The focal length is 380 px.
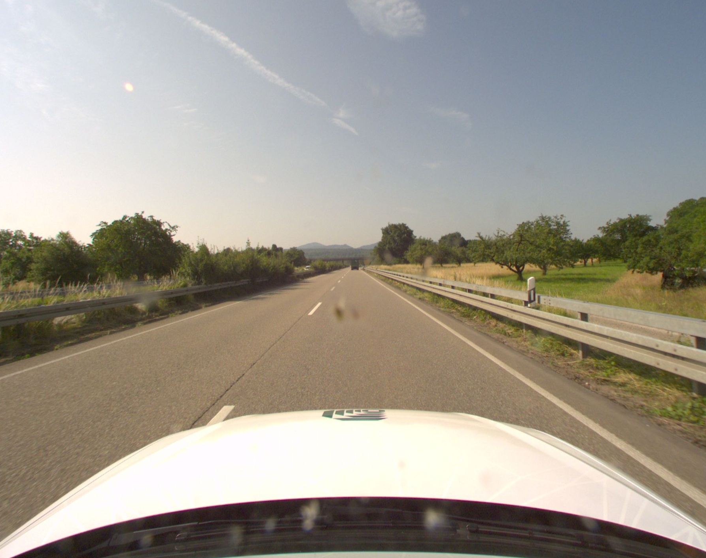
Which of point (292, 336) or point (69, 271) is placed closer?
point (292, 336)

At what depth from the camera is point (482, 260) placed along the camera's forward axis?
138 ft

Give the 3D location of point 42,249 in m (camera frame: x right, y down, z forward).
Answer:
(-36.30, -3.43, 44.32)

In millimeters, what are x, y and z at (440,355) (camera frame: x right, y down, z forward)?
(1463, 1247, 6469)

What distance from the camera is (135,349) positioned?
7.23 m

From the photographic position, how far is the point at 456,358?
6263 millimetres

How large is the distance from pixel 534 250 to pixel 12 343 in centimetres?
4070

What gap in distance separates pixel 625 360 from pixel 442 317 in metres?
5.92

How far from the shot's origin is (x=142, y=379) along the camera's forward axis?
5249 millimetres

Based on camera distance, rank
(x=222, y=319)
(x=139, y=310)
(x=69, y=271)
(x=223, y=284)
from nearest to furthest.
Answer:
(x=222, y=319)
(x=139, y=310)
(x=223, y=284)
(x=69, y=271)

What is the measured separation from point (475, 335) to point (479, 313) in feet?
7.11

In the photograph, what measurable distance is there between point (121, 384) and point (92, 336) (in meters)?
5.14

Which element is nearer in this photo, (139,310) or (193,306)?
(139,310)

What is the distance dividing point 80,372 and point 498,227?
41.3 metres

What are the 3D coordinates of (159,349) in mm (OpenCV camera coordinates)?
(-3639, 1294, 7232)

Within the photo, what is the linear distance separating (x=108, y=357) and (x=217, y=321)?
13.5 ft

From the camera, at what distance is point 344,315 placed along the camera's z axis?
1173cm

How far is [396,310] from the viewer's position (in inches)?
513

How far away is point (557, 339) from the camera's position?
666 centimetres

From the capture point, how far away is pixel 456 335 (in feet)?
27.1

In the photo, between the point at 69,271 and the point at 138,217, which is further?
the point at 138,217

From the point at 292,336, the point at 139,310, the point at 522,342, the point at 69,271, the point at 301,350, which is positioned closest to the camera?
the point at 301,350

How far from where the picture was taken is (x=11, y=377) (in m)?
5.46
